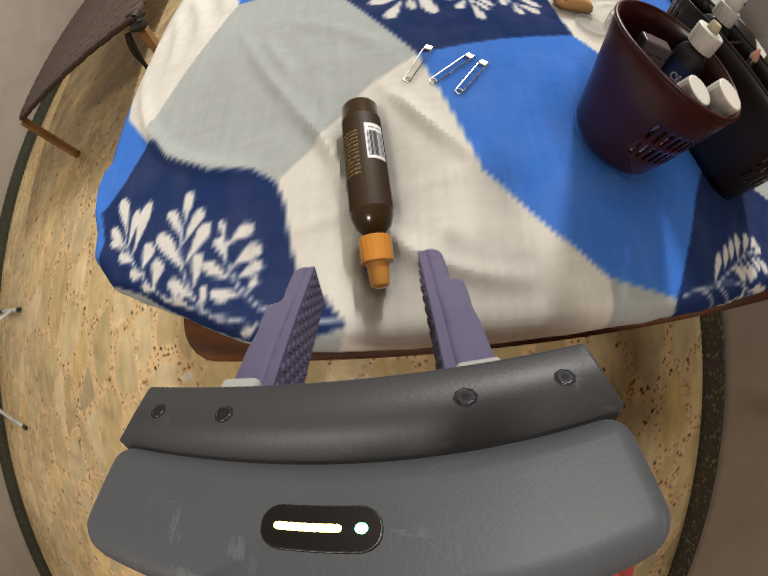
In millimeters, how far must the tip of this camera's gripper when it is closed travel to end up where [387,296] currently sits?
56

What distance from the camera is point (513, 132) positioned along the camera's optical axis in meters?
0.21

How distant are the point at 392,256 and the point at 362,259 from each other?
18 mm

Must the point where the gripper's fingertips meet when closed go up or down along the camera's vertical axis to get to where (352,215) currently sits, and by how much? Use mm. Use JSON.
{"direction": "up", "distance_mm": 38}

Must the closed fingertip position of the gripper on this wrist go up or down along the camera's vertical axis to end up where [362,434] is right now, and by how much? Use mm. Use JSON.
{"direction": "down", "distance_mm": 31}

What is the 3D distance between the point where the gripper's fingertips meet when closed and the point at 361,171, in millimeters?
77

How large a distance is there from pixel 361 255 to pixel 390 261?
0.02 m

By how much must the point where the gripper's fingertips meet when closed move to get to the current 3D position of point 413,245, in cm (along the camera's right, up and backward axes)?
(2.6, 2.2, -5.2)

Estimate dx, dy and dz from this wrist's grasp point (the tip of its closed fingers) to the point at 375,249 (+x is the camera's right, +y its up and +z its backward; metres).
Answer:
(0.002, 0.017, -0.035)

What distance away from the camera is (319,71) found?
24.1cm

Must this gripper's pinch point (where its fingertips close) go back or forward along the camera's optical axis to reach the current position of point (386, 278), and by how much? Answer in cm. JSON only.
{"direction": "forward", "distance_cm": 3.7}

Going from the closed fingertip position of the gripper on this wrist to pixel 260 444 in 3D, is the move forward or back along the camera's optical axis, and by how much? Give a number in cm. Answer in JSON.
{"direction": "back", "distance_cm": 9.8}

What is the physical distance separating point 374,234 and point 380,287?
31mm

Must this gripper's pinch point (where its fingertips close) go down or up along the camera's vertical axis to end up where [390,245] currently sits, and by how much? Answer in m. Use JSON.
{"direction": "up", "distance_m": 0.020}

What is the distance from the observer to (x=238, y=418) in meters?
0.06

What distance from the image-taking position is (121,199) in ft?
0.80

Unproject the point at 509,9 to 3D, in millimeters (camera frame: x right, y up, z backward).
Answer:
(133, 295, -241)

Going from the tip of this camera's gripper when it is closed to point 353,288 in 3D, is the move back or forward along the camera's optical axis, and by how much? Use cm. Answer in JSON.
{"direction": "forward", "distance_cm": 5.7}

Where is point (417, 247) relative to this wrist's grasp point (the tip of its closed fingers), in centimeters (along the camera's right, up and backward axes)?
(2.8, 2.0, -5.2)

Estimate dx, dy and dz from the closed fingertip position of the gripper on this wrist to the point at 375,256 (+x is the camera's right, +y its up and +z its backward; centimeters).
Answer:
(0.2, 1.3, -3.4)
